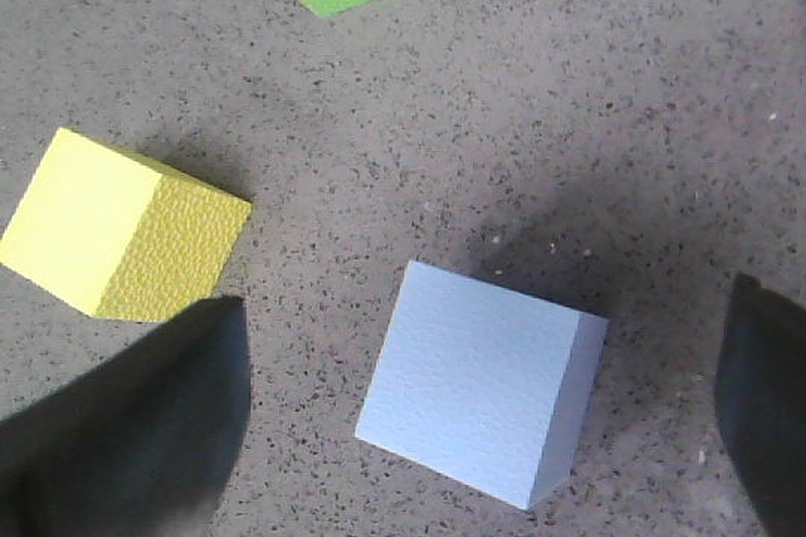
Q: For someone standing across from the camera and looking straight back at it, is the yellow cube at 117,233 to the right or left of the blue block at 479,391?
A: right
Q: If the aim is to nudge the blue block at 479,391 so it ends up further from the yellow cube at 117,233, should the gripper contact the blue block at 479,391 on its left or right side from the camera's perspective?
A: left
